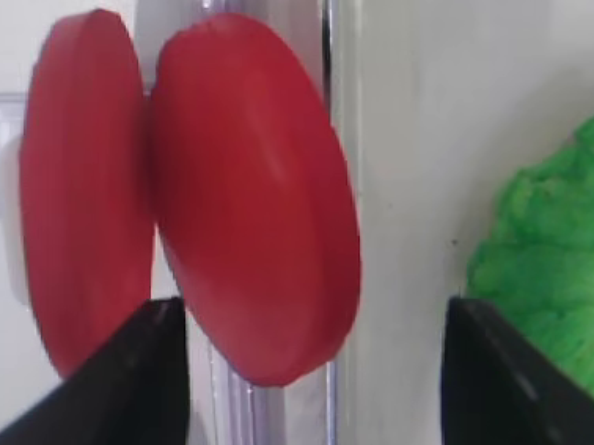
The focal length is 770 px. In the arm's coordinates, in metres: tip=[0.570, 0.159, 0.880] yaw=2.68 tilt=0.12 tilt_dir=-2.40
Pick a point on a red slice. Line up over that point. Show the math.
Red slice: at (249, 170)
Going straight down, the gripper lands at: (310, 273)
Gap right in the picture ≈ -0.011 m
Gap up in the picture ≈ 0.019 m
Picture right, in the arm's axes = (cos(yaw), sin(yaw)) = (cos(2.68), sin(2.68)) = (-0.895, 0.445)
Picture up, in the arm's axes = (-sin(yaw), cos(yaw)) = (-0.445, -0.895)
Move = gap right × picture right + gap up × picture up = -0.011 × (-0.895, 0.445) + 0.019 × (-0.445, -0.895) = (0.001, -0.022) m
Goal = tip + move = (0.570, 0.159) + (0.001, -0.022) = (0.571, 0.137) m
Length of the move = √(0.001² + (-0.022)²) = 0.022 m
Already lined up (within 0.02 m)? 0.022 ≥ 0.02, so no
